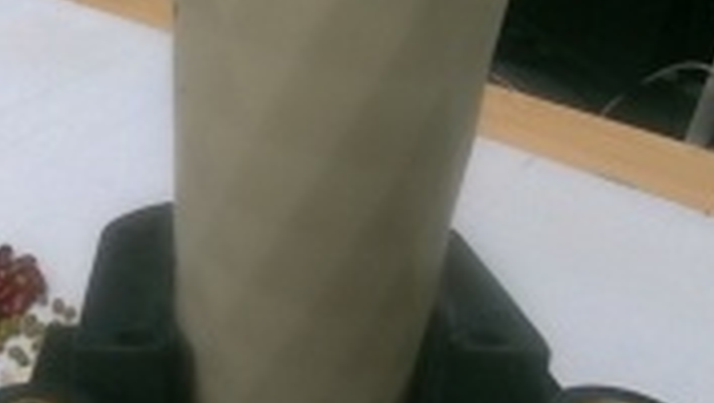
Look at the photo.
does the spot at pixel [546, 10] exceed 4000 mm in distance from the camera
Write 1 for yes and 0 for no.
0
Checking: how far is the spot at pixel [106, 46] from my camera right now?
524 mm
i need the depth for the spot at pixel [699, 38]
1724 mm
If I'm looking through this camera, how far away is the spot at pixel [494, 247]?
387 mm
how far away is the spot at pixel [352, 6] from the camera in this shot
58 mm
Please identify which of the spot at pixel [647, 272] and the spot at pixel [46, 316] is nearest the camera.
The spot at pixel [46, 316]
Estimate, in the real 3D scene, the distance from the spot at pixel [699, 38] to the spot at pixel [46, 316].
1611 mm
